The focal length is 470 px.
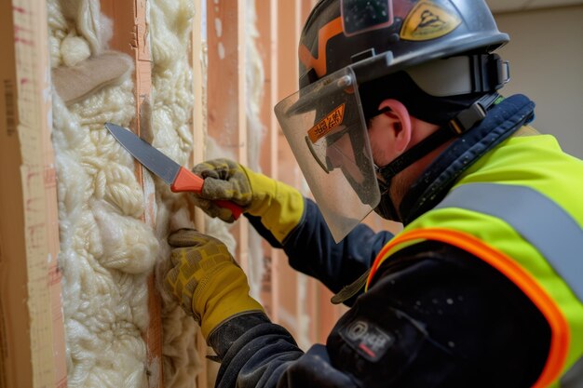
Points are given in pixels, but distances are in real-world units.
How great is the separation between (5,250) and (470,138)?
2.45 ft

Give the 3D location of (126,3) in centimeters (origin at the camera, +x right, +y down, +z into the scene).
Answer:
(-31, -36, 89)

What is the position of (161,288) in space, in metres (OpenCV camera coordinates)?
(-0.28, 0.21, 1.02)

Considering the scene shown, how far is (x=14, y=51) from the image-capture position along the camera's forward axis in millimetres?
629

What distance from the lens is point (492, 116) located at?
2.63 ft

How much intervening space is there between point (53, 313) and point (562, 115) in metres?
2.82

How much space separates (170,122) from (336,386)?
713 millimetres

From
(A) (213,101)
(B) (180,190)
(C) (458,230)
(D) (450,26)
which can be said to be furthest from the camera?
(A) (213,101)

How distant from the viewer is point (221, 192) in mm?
1090

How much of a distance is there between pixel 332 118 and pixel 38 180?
1.65 feet

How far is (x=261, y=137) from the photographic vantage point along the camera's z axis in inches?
66.1

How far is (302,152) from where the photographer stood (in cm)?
100

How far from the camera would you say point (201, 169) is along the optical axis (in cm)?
111

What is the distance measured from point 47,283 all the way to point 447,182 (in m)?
0.65

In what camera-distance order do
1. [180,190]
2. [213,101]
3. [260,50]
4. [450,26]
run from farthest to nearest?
[260,50]
[213,101]
[180,190]
[450,26]

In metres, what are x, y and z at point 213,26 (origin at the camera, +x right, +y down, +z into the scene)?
(-0.22, -0.48, 1.35)

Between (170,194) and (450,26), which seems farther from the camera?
(170,194)

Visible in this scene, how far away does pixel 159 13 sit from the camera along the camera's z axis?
997 mm

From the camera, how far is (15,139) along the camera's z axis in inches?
25.5

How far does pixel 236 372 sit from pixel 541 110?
101 inches

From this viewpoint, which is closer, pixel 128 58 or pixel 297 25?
pixel 128 58

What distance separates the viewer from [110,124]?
0.90m

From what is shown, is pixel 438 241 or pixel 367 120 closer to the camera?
pixel 438 241
